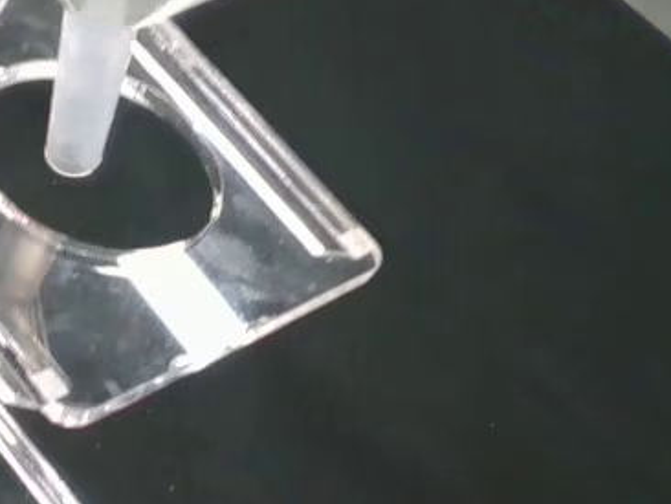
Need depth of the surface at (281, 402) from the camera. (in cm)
Maybe 41 cm.

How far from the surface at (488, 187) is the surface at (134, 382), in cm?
Somewhere around 40 cm.

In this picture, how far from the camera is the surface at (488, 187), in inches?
22 in.

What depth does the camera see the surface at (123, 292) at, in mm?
176 mm.

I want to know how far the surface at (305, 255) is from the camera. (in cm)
Approximately 20 cm.

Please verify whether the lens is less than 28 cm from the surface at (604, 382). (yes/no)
No

